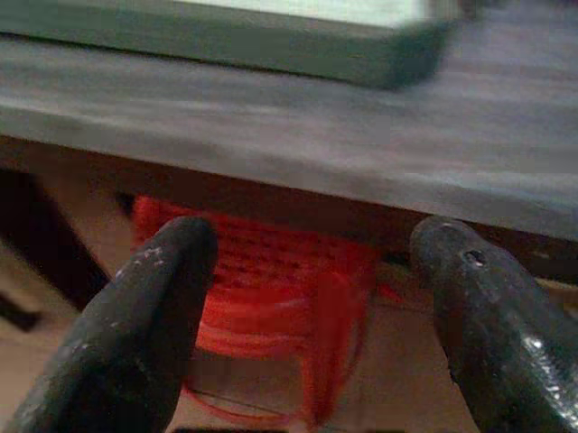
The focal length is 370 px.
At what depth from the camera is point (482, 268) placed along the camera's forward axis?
72 millimetres

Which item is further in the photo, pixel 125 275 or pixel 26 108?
pixel 26 108

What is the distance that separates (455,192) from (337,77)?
0.067 m

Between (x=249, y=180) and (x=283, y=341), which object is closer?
(x=249, y=180)

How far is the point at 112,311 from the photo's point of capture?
2.40 inches

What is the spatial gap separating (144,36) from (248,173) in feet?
0.251

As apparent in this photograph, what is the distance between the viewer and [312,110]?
5.78 inches

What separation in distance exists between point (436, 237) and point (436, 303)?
1.6 cm

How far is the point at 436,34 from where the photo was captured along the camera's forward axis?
14.5cm

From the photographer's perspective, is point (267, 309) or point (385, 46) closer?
point (385, 46)

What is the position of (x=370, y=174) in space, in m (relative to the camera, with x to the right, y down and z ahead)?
(0.027, -0.016, 0.131)

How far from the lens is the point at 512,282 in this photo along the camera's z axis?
67 millimetres

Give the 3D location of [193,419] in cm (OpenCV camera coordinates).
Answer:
(-19.3, 38.5, 70.1)

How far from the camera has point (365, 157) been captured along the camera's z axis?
13.4 cm

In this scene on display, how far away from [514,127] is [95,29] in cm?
17.9

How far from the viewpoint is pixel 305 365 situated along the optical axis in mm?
458

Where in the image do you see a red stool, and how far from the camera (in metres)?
(271, 306), 0.357 metres

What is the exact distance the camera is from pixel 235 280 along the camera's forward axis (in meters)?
0.354
